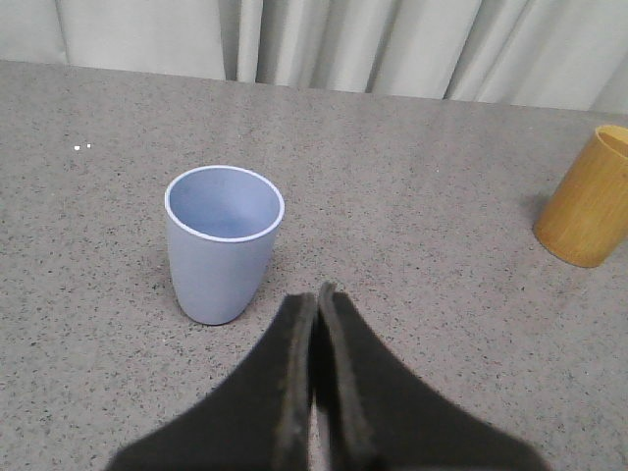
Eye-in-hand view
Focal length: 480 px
Input: Suppose a tracker confused the two and placed the blue cup at the bamboo cylinder seen at x=581, y=225's location. In the image, is its error toward the right or left?
Output: right
Input: Claim one: the blue cup sits left of the bamboo cylinder seen at x=581, y=225. Claim two: the blue cup sits right of the bamboo cylinder seen at x=581, y=225. Which claim is false, the first claim or the second claim?
Output: the second claim
